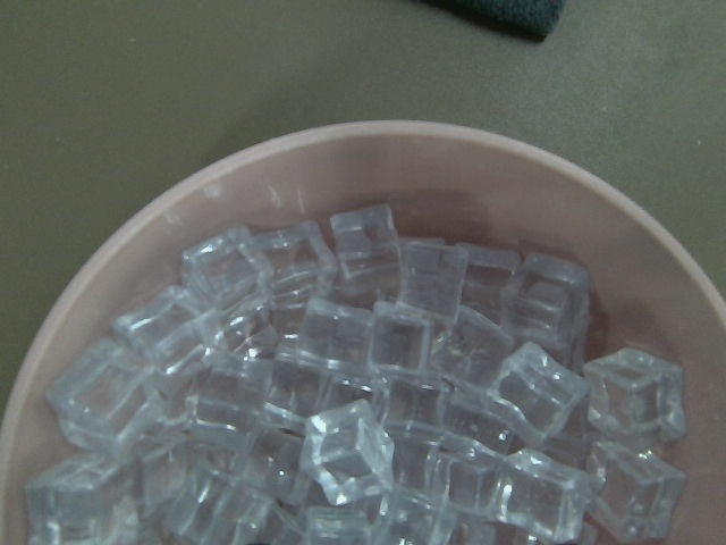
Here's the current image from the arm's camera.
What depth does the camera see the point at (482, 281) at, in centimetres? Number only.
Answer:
17.9
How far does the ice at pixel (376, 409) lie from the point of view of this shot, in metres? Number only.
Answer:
0.175
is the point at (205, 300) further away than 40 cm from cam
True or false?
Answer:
false
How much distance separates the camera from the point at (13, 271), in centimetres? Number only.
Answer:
22.5
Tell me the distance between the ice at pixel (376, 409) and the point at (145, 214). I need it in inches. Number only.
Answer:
3.8
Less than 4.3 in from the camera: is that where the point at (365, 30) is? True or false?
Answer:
false
